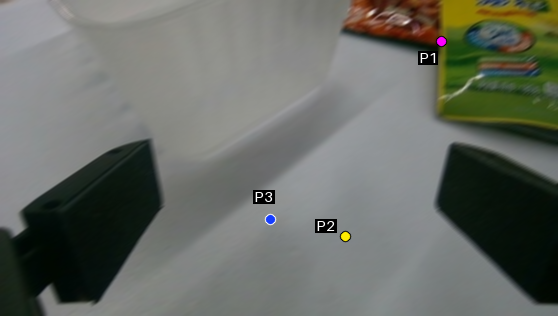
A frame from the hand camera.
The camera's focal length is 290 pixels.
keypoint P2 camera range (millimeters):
146
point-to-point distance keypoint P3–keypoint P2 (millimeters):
40
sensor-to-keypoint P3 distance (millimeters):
152
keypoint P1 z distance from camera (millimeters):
219
